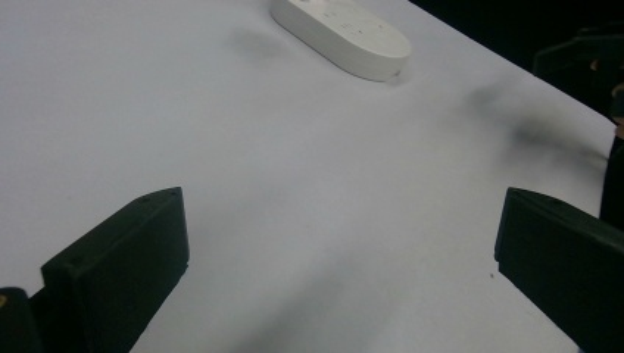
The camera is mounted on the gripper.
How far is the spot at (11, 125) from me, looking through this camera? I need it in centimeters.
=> 18.4 centimeters
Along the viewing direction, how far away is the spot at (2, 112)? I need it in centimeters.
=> 18.8 centimeters
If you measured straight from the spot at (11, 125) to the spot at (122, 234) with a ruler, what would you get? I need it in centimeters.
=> 18.6 centimeters
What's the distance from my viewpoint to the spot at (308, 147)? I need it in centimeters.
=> 24.5 centimeters
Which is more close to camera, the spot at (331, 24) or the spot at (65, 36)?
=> the spot at (65, 36)
